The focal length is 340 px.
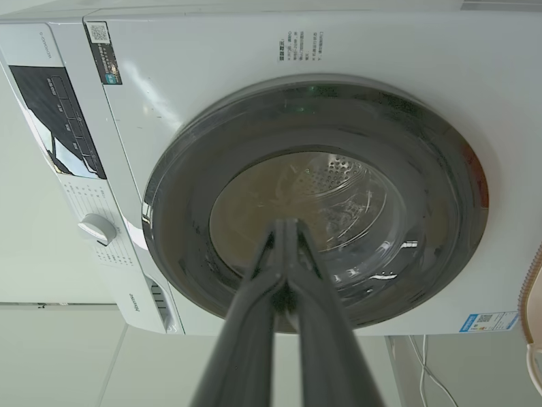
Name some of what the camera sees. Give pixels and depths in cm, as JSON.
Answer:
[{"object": "door", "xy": [434, 172], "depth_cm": 40.9}]

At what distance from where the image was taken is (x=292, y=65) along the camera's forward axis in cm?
37.0

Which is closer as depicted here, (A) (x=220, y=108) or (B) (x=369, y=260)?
(A) (x=220, y=108)

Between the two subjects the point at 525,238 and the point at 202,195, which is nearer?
the point at 202,195

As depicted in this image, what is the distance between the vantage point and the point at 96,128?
427 millimetres

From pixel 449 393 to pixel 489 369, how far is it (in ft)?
0.927

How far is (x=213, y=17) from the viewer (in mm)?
344

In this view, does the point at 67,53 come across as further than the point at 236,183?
No

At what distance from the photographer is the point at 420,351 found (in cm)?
127.1

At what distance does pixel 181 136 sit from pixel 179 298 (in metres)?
0.363

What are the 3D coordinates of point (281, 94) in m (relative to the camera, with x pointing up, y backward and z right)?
(0.110, -0.343, 0.010)

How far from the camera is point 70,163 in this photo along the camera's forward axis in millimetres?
464

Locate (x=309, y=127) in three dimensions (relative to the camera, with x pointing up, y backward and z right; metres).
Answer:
(0.085, -0.377, 0.042)

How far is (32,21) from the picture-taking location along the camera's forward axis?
1.166 ft

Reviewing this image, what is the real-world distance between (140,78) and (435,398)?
1.327 meters

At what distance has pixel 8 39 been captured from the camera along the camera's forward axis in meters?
0.371

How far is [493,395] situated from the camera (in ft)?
2.636

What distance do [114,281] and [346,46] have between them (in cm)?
54.2
